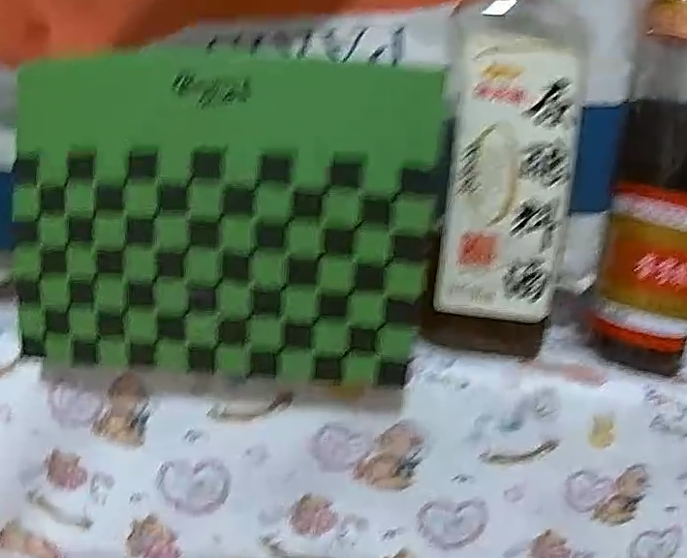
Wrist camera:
### Compute the depth difference, point (432,45) minus the green checkered box at pixel (226,218). Answer not visible if you can't see it.
126 mm

### Estimate depth: point (319,14).
352 mm

### How distant is point (463,129) from point (555,475)?
179 mm

